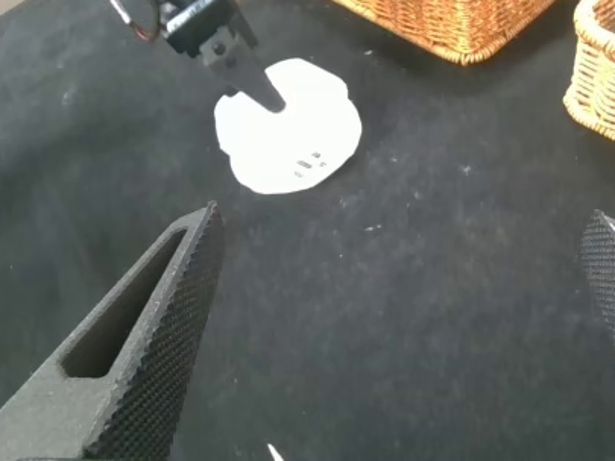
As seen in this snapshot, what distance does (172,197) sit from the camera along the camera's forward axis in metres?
0.400

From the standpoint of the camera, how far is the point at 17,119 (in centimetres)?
53.1

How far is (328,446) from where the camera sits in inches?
10.11

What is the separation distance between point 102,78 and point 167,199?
0.664ft

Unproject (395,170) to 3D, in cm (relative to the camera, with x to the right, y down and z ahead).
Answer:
(6.2, -4.2, 34.1)

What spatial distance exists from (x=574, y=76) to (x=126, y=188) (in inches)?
13.55

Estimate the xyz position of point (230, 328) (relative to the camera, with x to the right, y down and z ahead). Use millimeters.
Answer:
(-48, 62, 318)

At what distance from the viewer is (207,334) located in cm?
32.1

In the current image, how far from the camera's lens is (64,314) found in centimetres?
36.9

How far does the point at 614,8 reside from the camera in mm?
278

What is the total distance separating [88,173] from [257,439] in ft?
0.942

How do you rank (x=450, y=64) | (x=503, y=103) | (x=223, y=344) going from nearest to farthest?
1. (x=223, y=344)
2. (x=503, y=103)
3. (x=450, y=64)

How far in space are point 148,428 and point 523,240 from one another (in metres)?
0.251

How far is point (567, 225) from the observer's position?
0.275 meters

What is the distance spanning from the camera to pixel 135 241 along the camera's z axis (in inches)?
15.20

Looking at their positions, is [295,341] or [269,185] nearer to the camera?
[295,341]

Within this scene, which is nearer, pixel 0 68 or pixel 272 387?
pixel 272 387

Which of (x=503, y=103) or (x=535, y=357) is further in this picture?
(x=503, y=103)

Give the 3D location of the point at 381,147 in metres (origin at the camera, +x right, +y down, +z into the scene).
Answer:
(0.055, -0.060, 0.356)

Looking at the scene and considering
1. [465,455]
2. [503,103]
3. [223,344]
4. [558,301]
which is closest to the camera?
[465,455]

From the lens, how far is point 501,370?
24.6 centimetres

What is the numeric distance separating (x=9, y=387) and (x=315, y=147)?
0.261 meters
